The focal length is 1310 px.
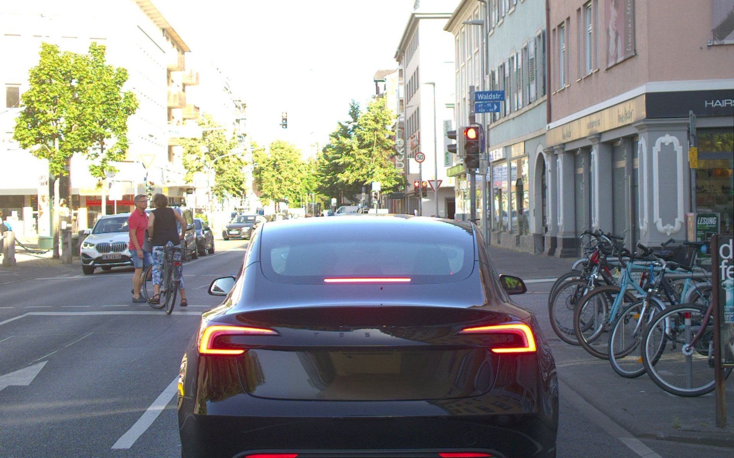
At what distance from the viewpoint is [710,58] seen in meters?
26.9

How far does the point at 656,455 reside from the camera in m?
7.94

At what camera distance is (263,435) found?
566cm

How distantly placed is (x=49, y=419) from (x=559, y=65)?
32.2 metres

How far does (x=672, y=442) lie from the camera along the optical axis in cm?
838

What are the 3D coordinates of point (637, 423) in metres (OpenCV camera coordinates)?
(1.90, 1.38, 9.15)

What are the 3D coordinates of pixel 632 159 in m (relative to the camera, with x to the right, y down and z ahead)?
(6.61, -1.59, 32.26)

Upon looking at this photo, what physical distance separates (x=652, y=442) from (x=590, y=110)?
89.3 feet

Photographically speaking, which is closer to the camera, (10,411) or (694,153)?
(10,411)

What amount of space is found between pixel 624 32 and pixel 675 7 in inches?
131

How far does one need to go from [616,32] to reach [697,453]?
24.5 m

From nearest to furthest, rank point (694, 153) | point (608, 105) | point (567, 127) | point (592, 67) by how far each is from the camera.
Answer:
point (694, 153) → point (608, 105) → point (592, 67) → point (567, 127)

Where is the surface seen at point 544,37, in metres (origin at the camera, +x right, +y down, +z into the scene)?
(5.88, -6.10, 42.88)

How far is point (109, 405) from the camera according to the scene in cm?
1016

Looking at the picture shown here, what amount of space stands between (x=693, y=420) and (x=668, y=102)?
18.9 meters

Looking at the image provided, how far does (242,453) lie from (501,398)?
46.6 inches

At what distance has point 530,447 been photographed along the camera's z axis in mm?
5708

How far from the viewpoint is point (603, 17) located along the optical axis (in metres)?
34.0

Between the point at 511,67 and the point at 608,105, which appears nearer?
the point at 608,105

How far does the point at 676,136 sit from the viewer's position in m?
27.1

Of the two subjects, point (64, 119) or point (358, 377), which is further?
point (64, 119)

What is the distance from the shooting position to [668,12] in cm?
2716

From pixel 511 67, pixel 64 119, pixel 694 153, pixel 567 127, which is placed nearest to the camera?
pixel 694 153
